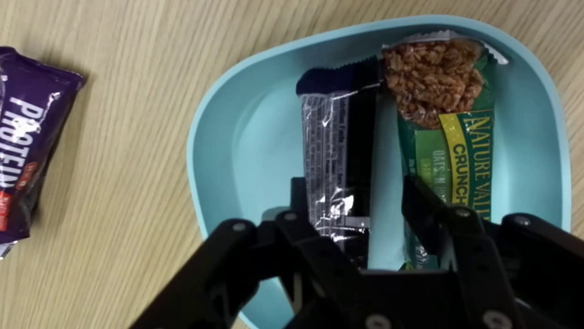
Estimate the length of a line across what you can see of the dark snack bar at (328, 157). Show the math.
Real span ≈ 3.6 cm
Endpoints: (303, 156), (372, 161)
Apparent span = √((372 − 303)² + (161 − 156)²) = 69 px
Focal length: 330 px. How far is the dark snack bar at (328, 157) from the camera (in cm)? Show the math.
Depth = focal length × real span ÷ apparent span = 330 × 3.6 ÷ 69 = 17.2 cm
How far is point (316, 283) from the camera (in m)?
0.085
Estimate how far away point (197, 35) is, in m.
0.194
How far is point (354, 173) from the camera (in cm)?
17.4
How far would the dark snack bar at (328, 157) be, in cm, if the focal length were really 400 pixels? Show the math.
Depth = focal length × real span ÷ apparent span = 400 × 3.6 ÷ 69 = 20.9 cm
